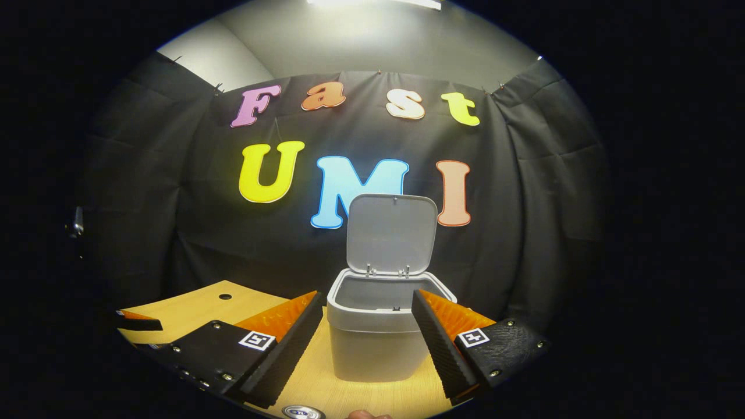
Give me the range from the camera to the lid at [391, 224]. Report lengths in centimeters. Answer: 38.5
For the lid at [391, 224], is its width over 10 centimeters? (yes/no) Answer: Yes
